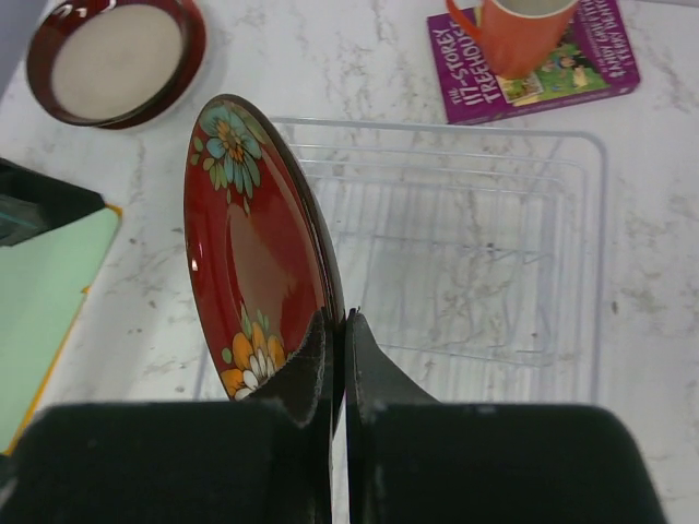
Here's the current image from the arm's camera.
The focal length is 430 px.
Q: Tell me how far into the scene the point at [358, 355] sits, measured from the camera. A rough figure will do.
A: Its depth is about 102 mm.
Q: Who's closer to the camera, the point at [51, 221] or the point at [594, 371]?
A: It's the point at [51, 221].
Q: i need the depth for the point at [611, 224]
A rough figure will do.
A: 428 mm.
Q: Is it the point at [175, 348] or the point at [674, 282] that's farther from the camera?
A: It would be the point at [175, 348].
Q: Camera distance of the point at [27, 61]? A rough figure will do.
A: I'd estimate 529 mm.
